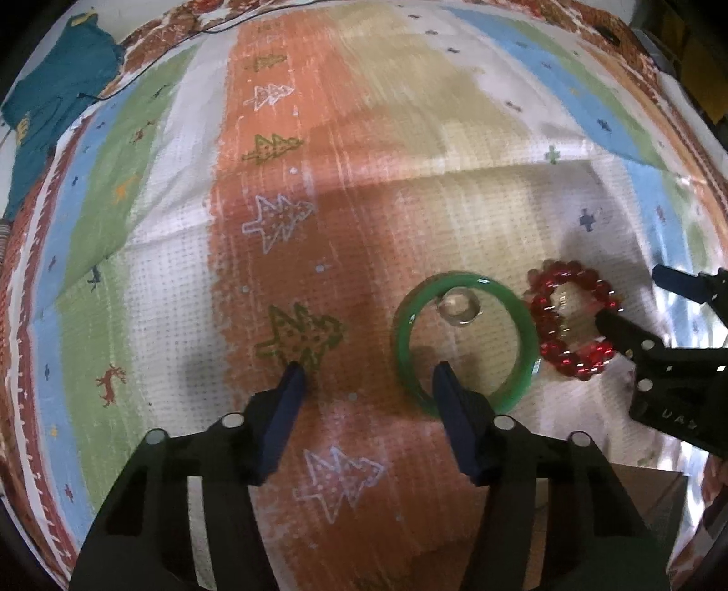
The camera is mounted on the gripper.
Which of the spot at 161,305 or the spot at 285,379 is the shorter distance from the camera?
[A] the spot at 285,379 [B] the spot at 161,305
[A]
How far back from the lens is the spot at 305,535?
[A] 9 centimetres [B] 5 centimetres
[A]
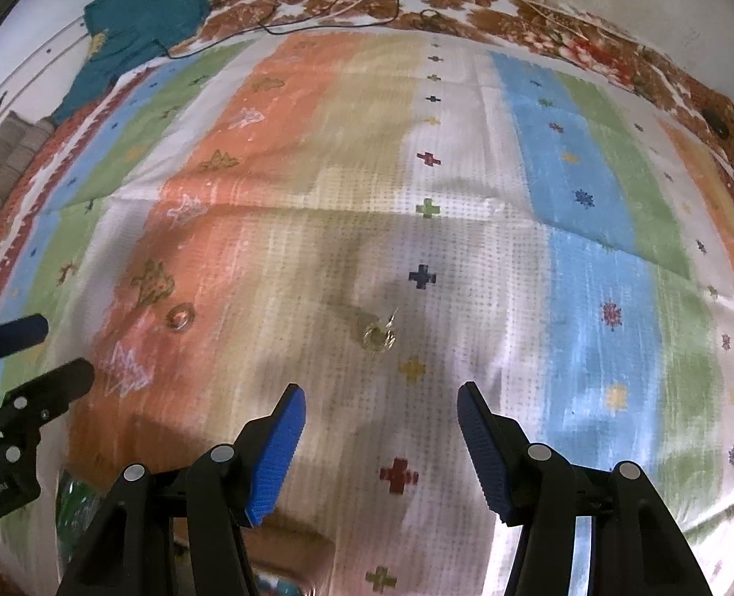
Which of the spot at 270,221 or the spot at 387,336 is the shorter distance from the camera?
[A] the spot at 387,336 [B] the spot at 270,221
[A]
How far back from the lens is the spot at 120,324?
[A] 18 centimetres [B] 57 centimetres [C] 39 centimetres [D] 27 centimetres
[A]
